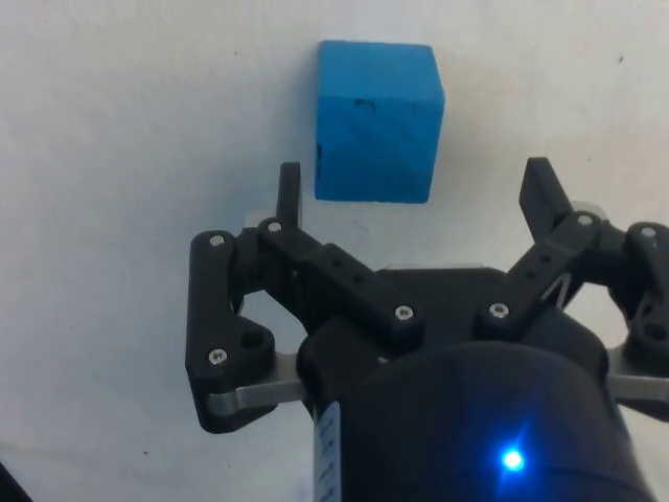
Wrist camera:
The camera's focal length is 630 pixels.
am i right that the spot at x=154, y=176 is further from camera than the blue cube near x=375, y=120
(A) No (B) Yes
(B) Yes
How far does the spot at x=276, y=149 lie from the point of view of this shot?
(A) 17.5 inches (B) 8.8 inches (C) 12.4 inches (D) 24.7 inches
(C) 12.4 inches
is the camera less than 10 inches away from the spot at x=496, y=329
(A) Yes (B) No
(A) Yes
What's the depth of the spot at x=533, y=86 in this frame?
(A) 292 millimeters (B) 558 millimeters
(A) 292 millimeters
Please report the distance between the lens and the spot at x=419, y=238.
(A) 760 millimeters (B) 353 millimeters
(B) 353 millimeters
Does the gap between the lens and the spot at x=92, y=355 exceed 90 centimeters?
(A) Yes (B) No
(B) No
